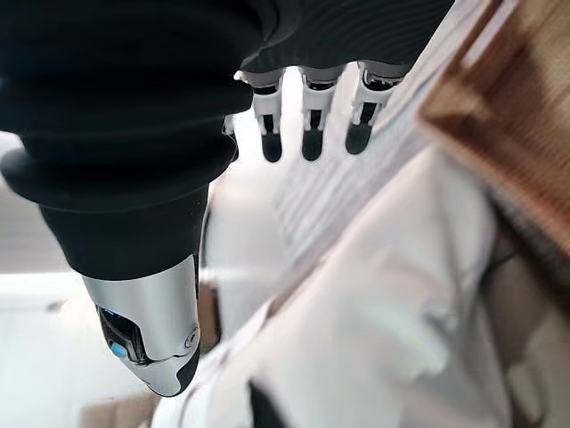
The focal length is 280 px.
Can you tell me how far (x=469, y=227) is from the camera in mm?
296

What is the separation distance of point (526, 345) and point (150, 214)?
1.066 feet

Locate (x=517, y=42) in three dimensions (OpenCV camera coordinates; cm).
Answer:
(30.0, -22.8, 34.0)

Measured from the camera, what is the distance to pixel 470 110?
387 millimetres

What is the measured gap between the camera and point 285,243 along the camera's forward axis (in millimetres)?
1161

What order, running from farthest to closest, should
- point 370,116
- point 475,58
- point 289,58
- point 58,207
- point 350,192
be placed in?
1. point 350,192
2. point 475,58
3. point 370,116
4. point 289,58
5. point 58,207

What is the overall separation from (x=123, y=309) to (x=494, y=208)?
0.36 metres

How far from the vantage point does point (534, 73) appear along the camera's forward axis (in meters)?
0.33

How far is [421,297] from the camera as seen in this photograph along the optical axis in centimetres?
27.4

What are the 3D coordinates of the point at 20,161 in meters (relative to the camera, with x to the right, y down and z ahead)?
(-0.055, -0.014, 0.061)

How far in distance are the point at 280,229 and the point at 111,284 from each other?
111.5 centimetres

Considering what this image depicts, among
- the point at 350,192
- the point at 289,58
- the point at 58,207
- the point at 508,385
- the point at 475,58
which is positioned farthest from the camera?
the point at 350,192

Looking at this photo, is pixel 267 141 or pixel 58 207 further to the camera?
pixel 267 141

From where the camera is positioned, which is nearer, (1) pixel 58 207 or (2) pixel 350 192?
(1) pixel 58 207

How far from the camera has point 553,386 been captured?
22.4cm

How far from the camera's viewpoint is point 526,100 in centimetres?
34.0

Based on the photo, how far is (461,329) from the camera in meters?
0.26

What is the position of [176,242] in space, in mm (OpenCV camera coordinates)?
(-29, 4, 86)

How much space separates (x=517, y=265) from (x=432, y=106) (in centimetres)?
22.5

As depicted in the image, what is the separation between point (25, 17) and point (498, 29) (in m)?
0.46

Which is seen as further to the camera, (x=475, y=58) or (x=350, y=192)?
(x=350, y=192)

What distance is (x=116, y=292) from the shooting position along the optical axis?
0.293ft

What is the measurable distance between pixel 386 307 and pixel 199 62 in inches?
10.97
